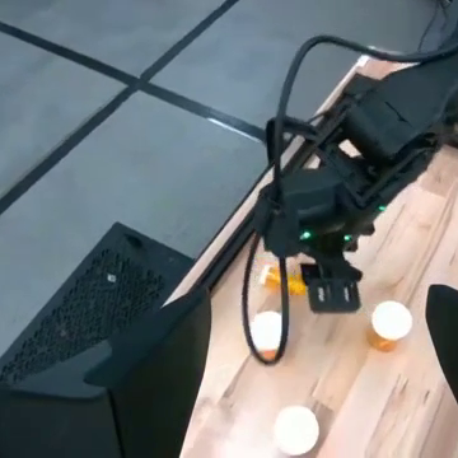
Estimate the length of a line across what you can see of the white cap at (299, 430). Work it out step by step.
Actual span ≈ 4.5 cm
Endpoints: (274, 430), (318, 430)
Span in pixels = 318 − 274 = 44 px
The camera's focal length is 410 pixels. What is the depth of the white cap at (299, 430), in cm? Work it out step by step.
Distance from the camera = focal length × actual span ÷ span in pixels = 410 × 4.5 ÷ 44 = 41.9 cm
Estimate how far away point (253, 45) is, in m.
2.277
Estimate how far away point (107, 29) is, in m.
2.412
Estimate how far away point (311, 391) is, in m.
0.500
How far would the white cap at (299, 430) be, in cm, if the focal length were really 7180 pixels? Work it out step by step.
Distance from the camera = focal length × actual span ÷ span in pixels = 7180 × 4.5 ÷ 44 = 734.3 cm
